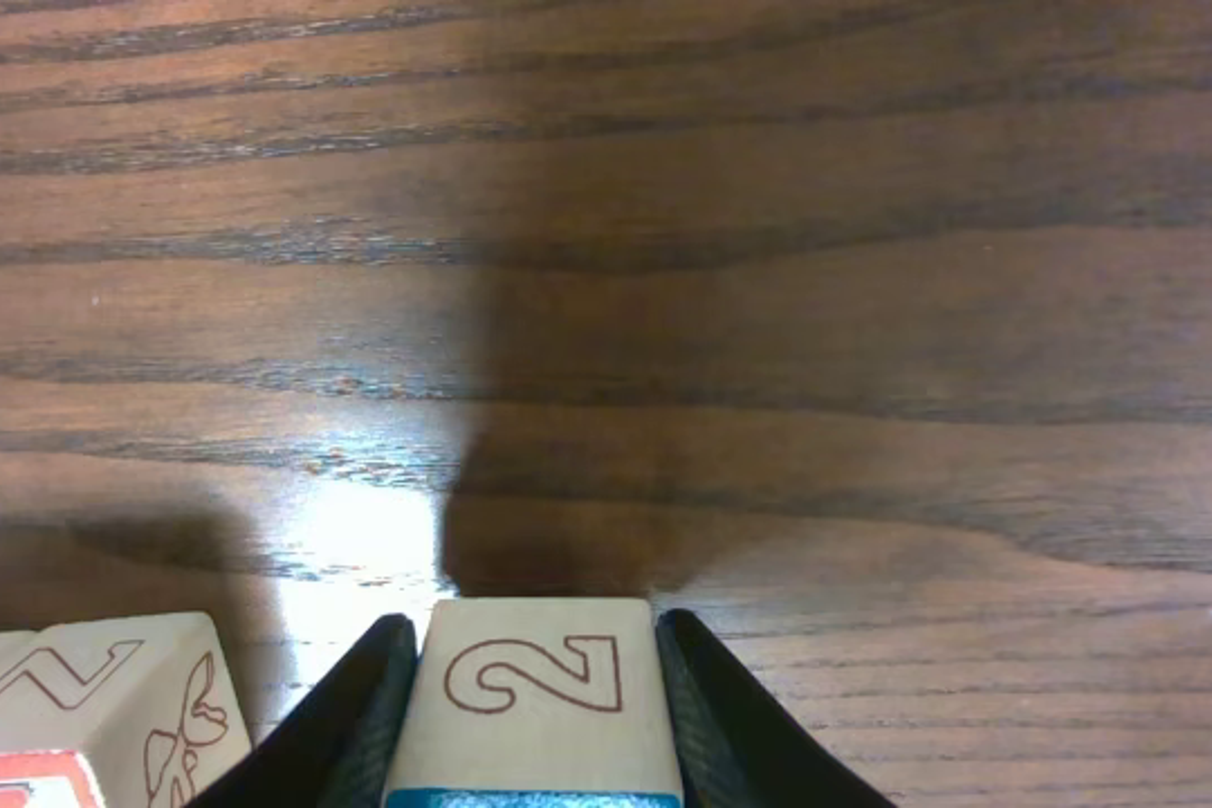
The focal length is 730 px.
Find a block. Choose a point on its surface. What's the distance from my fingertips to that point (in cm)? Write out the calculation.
Where the fingertips would meet: at (523, 668), depth ≈ 9.5 cm
Block: at (539, 721), depth ≈ 7.8 cm
Forward = object depth - fingertip depth = 7.8 - 9.5 = -1.7 cm
Right of the fingertips ≈ 0.2 cm
Down from the fingertips ≈ 0.0 cm
Total distance = sqrt(forward^2 + right^2 + down^2) = sqrt((-1.7)^2 + 0.2^2 + 0.0^2) = 1.7 cm
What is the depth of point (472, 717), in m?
0.08
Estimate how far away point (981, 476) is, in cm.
9.7
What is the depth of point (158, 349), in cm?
10.2
